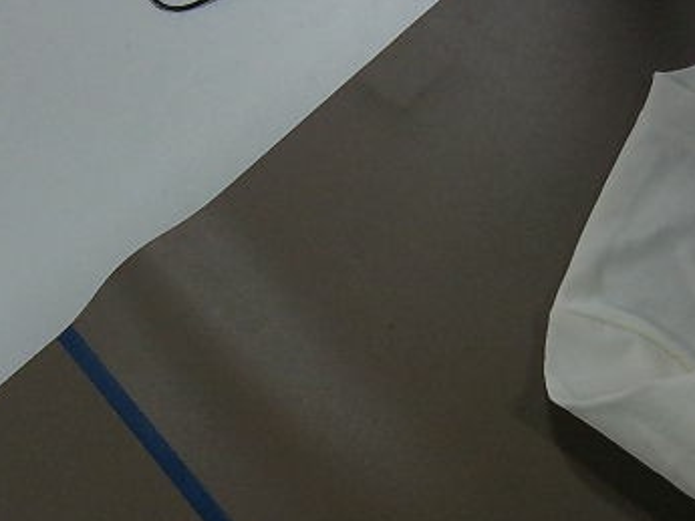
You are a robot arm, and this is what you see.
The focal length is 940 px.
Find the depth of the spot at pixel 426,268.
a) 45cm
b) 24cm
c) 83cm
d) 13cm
a)
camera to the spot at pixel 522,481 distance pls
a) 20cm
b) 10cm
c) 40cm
c)
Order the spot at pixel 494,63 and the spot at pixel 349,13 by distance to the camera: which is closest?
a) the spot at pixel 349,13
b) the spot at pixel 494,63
b)
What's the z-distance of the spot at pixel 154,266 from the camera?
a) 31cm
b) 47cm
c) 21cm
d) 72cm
b)
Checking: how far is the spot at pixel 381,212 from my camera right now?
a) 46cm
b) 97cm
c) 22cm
a)
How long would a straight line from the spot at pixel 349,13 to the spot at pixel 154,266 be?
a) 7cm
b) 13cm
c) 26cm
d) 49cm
c)
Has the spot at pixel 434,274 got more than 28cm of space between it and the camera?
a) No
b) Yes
b)
